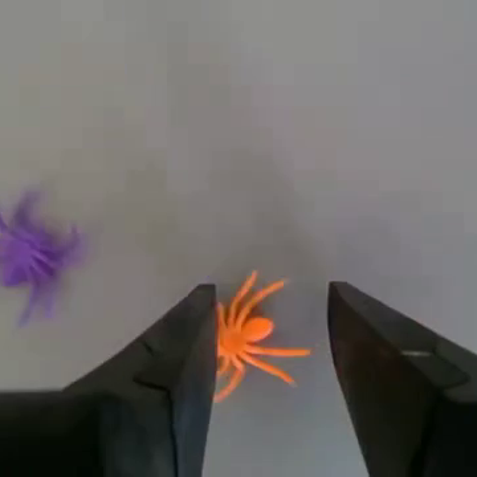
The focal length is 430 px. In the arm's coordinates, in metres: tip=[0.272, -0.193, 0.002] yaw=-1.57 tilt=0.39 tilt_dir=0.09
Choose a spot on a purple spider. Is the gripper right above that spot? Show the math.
Purple spider: pixel (23, 252)
Going straight down, the gripper lands at: (270, 304)
Error right in the image ≈ -0.067 m
Error up in the image ≈ 0.014 m
Image right, in the arm's axes = (cos(yaw), sin(yaw)) = (cos(-1.57), sin(-1.57)) = (0.001, -1.000)
Image up, in the arm's axes = (-sin(yaw), cos(yaw)) = (1.000, 0.001)
Move = error right × image right + error up × image up = -0.067 × (0.001, -1.000) + 0.014 × (1.000, 0.001) = (0.014, 0.067) m
Goal = tip + move = (0.272, -0.193) + (0.014, 0.067) = (0.286, -0.126) m
Length of the move = √(0.014² + 0.067²) = 0.068 m
Lined up (within 0.02 m)? 0.068 ≥ 0.02, so no
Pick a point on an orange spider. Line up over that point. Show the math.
Orange spider: pixel (248, 341)
Going straight down, the gripper lands at: (270, 304)
Error right in the image ≈ -0.006 m
Error up in the image ≈ -0.009 m
Image right, in the arm's axes = (cos(yaw), sin(yaw)) = (cos(-1.57), sin(-1.57)) = (0.001, -1.000)
Image up, in the arm's axes = (-sin(yaw), cos(yaw)) = (1.000, 0.001)
Move = error right × image right + error up × image up = -0.006 × (0.001, -1.000) + (-0.009) × (1.000, 0.001) = (-0.009, 0.006) m
Goal = tip + move = (0.272, -0.193) + (-0.009, 0.006) = (0.263, -0.187) m
Length of the move = √((-0.009)² + 0.006²) = 0.011 m
Lined up already (within 0.02 m)? 0.011 < 0.02, so yes
